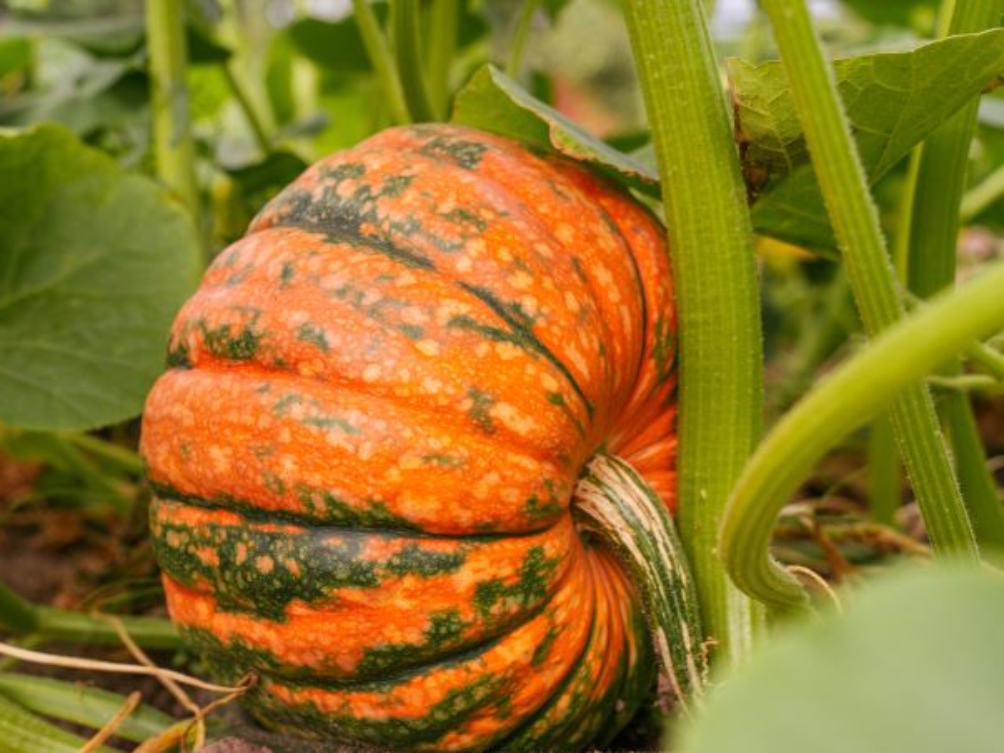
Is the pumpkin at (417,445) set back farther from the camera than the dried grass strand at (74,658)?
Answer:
no
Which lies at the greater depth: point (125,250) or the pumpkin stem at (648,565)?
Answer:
point (125,250)
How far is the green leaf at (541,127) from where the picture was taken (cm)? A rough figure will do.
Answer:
89 cm
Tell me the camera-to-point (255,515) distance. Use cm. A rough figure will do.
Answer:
79 cm
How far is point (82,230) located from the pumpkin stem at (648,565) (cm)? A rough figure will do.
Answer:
37 cm
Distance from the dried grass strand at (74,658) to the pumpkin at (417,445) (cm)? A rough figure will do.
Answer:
21 cm
